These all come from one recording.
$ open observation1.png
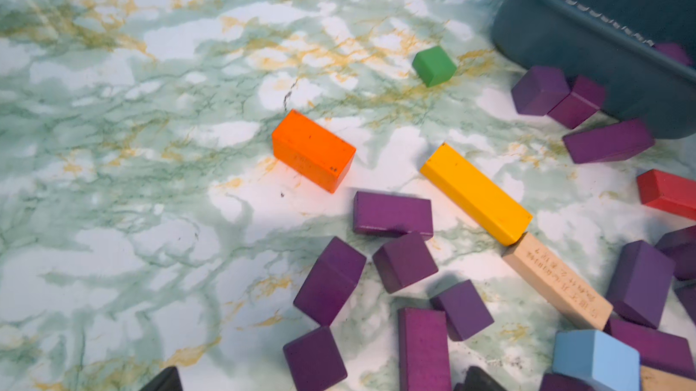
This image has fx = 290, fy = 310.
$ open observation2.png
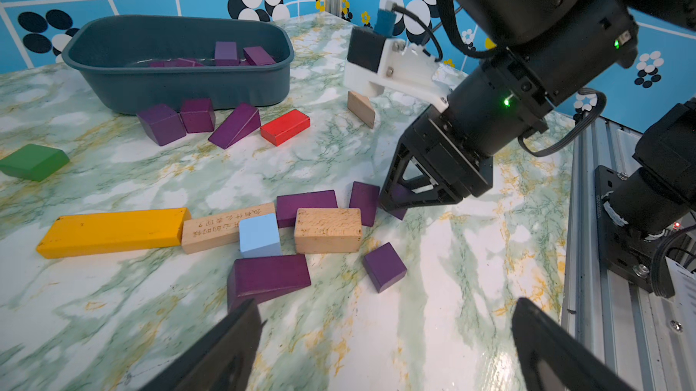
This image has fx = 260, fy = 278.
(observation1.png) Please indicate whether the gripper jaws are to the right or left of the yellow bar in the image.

left

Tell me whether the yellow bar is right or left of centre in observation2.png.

left

